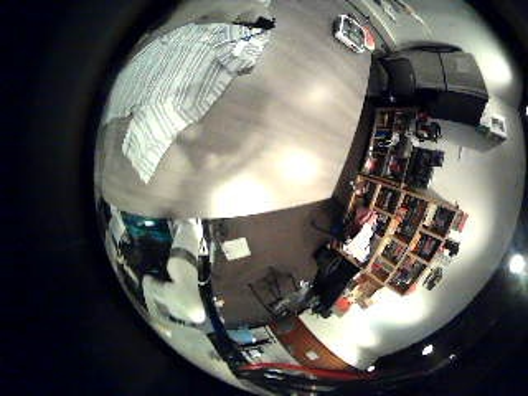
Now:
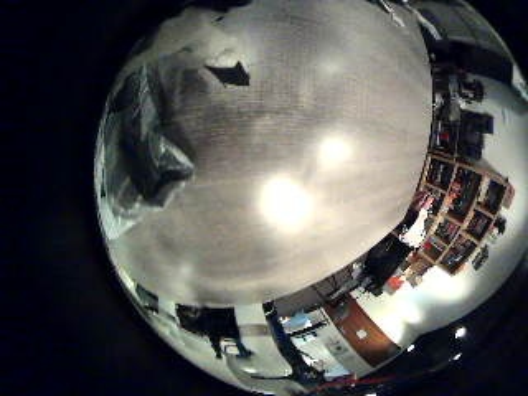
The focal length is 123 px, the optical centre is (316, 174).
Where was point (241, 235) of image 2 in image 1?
[229, 133]
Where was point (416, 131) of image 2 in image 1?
[336, 130]
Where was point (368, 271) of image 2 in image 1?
[316, 290]
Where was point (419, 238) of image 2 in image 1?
[363, 250]
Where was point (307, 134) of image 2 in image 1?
[272, 105]
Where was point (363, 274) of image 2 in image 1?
[311, 293]
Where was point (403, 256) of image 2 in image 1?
[350, 275]
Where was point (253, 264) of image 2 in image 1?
[222, 157]
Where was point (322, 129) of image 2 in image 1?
[278, 106]
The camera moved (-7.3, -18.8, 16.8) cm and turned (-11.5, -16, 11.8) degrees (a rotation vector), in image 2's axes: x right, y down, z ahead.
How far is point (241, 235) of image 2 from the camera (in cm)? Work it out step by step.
Same point in image 1: (229, 133)
Lens distortion: too large to triangulate
Estimated depth ≈ 12.0 cm
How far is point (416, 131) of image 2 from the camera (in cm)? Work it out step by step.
Same point in image 1: (336, 130)
Lens distortion: too large to triangulate
Estimated depth ≈ 21.9 cm
